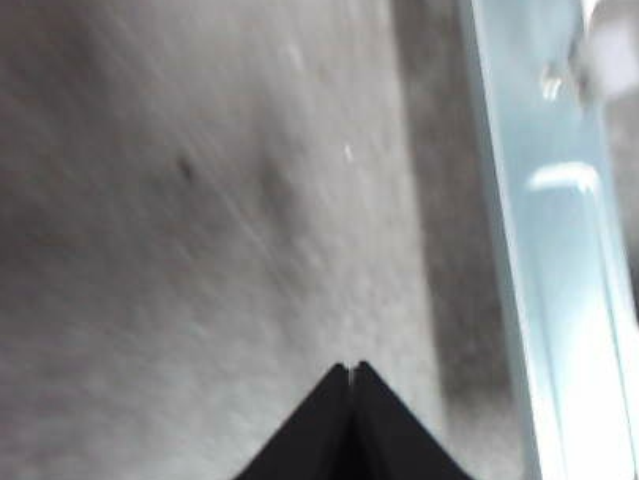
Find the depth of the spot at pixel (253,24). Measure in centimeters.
The scene depth at the spot at pixel (253,24) is 16.9 cm.

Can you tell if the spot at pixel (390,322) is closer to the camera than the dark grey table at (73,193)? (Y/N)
N.

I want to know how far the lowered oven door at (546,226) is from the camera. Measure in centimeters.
The distance between the lens and the lowered oven door at (546,226) is 14.7 cm.

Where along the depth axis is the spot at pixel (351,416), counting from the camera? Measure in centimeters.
The spot at pixel (351,416) is at a depth of 11.3 cm.

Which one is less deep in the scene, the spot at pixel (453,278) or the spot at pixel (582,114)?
The spot at pixel (453,278) and the spot at pixel (582,114) differ in depth, and the closer of them is the spot at pixel (582,114).

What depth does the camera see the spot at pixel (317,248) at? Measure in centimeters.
The spot at pixel (317,248) appears at a camera distance of 17.1 cm.

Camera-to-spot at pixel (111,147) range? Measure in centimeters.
The scene depth at the spot at pixel (111,147) is 15.6 cm.

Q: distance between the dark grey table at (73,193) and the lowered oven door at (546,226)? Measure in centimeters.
The dark grey table at (73,193) and the lowered oven door at (546,226) are 9.9 cm apart.

